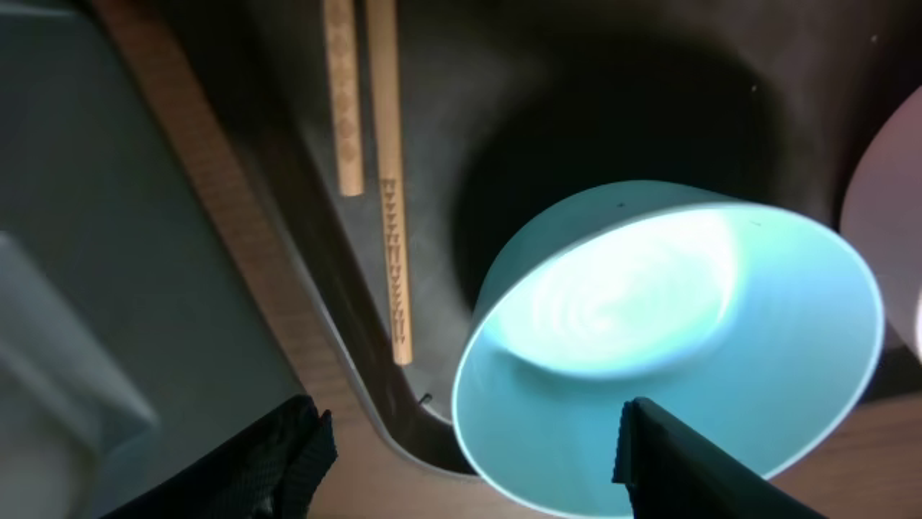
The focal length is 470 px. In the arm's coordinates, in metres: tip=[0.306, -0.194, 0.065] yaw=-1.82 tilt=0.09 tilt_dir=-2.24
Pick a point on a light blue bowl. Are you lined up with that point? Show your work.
Light blue bowl: at (746, 338)
Where the gripper would land: (445, 259)
Error right in the image ~ 0.109 m
Error up in the image ~ -0.029 m
Image right, in the arm's axes = (cos(yaw), sin(yaw)) = (cos(-1.82), sin(-1.82)) = (-0.247, -0.969)
Image up, in the arm's axes = (-sin(yaw), cos(yaw)) = (0.969, -0.247)
Move = error right * image right + error up * image up = 0.109 * (-0.247, -0.969) + (-0.029) * (0.969, -0.247) = (-0.055, -0.098) m
Target = tip + move = (0.306, -0.194) + (-0.055, -0.098) = (0.251, -0.292) m
Distance to move = sqrt((-0.055)**2 + (-0.098)**2) = 0.112 m
Lined up (within 0.02 m)? 0.112 >= 0.02, so no
